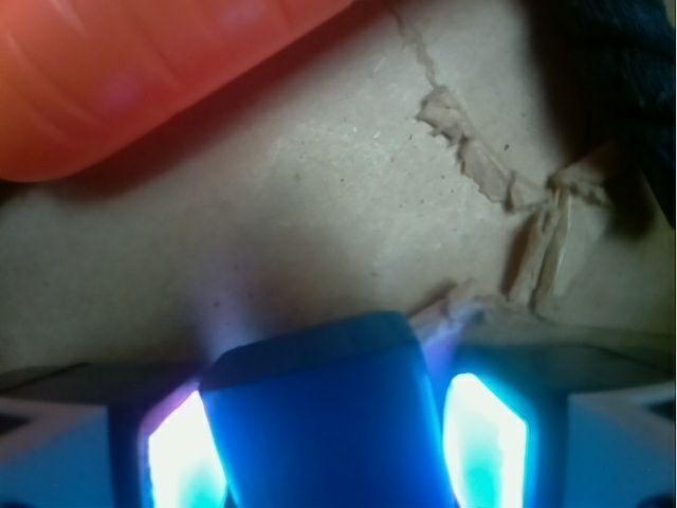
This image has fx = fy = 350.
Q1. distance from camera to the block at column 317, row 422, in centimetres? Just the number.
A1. 5.1

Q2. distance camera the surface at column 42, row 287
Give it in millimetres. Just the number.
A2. 66

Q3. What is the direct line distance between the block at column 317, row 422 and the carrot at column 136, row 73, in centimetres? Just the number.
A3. 5.6

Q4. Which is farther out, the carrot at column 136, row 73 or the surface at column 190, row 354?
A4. surface at column 190, row 354

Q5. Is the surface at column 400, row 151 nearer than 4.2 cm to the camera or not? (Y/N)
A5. N

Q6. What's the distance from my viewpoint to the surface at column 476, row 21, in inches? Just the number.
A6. 2.5

